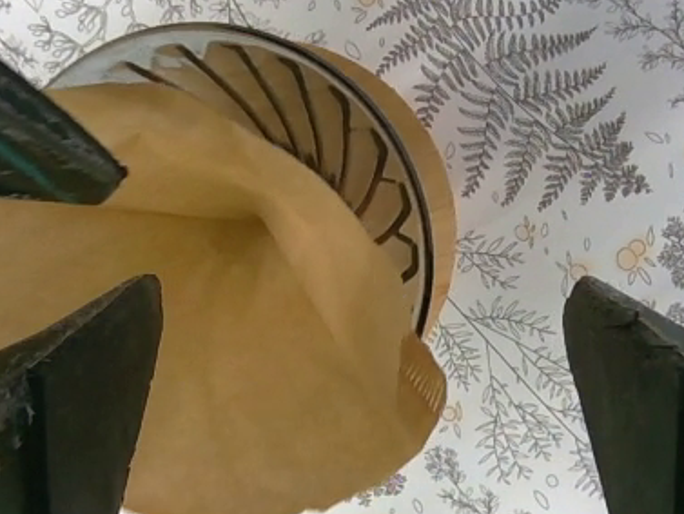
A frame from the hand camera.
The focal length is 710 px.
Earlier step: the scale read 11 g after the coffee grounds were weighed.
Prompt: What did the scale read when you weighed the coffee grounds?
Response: 11 g

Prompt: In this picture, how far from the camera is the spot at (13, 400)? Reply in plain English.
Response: It's 9.1 centimeters away.

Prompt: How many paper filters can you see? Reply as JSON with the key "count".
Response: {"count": 1}

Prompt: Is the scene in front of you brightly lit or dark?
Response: Brightly lit

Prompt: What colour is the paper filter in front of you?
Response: Light brown

